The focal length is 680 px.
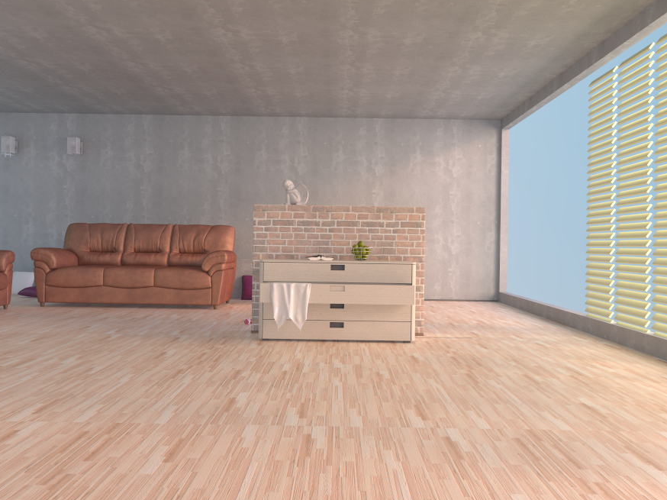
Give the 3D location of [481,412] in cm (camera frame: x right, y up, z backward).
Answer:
(66, -72, -299)

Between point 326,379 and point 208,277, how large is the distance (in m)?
4.04

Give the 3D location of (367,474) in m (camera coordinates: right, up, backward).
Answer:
(0.11, -0.72, -2.16)

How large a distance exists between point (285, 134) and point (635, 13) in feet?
16.8

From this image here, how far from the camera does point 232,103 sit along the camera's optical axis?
8378 mm

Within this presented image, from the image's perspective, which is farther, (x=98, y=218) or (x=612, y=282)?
(x=98, y=218)

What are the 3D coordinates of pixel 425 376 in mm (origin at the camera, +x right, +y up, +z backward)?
(516, -711, -3804)

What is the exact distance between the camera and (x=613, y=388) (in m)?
3.57

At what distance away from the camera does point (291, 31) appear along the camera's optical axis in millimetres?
5518

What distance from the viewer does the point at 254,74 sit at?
693 cm

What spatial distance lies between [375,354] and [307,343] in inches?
26.7

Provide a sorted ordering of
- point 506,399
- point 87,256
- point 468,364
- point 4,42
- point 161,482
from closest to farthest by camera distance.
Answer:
point 161,482, point 506,399, point 468,364, point 4,42, point 87,256

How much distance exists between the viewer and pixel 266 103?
27.4 feet

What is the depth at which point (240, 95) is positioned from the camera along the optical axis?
7.94 metres

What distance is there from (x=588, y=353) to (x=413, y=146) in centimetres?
500

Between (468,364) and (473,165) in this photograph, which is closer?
(468,364)

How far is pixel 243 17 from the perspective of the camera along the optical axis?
17.1 ft

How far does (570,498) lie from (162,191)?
26.2 ft

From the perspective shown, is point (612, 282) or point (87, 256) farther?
point (87, 256)

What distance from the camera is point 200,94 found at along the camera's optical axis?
7.90 meters

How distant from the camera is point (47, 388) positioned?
3.34 m

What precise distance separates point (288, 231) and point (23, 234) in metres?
5.33

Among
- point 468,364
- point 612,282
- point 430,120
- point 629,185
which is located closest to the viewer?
point 468,364
